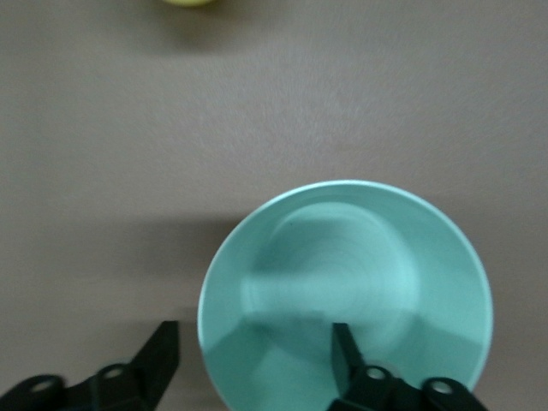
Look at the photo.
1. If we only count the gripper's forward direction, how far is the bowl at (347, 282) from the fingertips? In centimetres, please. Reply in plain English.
Along the tool axis, the bowl at (347, 282) sits beyond the tool tip by 0.6 cm.
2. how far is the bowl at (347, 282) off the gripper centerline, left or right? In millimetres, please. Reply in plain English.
The horizontal offset in the image from the tool tip to the bowl at (347, 282) is 46 mm right.
